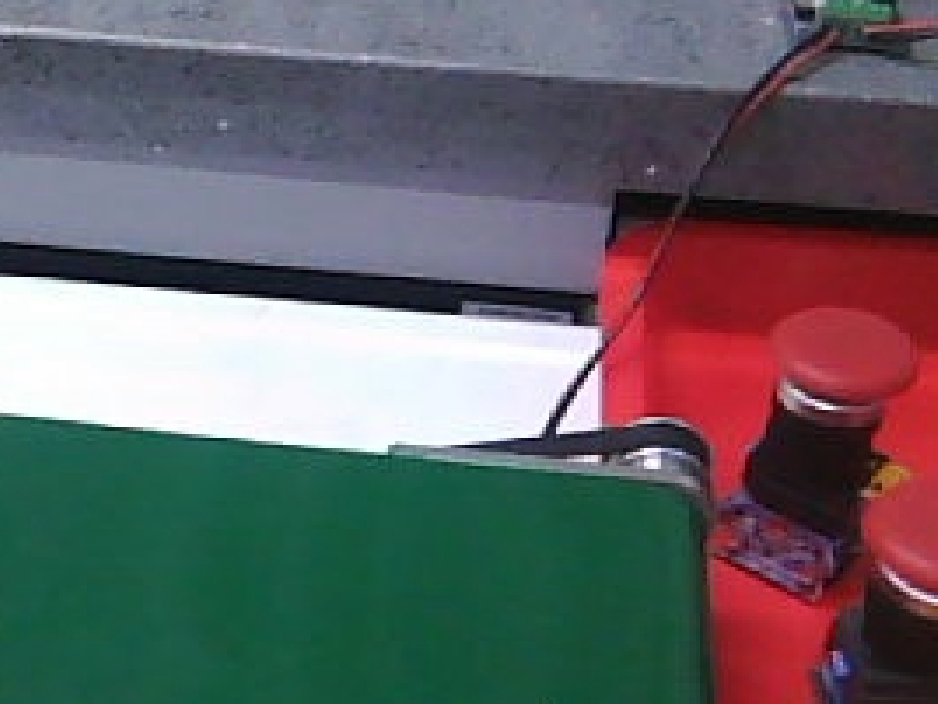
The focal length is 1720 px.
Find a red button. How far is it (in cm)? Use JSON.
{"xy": [852, 355], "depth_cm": 44.6}
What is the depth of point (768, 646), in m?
0.47
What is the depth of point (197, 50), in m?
0.55
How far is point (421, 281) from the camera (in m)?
0.61
